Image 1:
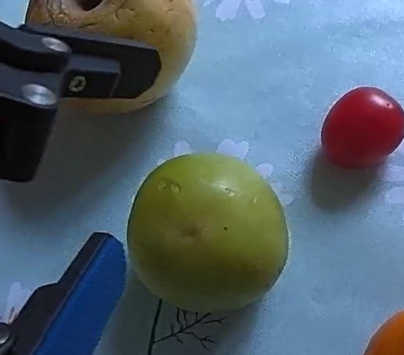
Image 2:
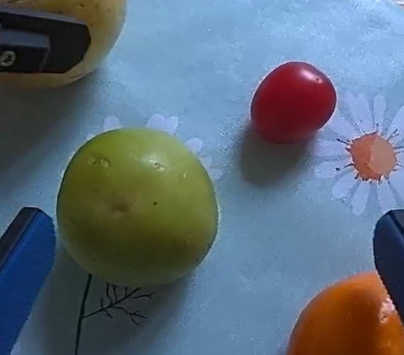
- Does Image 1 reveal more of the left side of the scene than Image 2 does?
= yes
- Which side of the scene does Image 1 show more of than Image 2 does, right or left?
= left
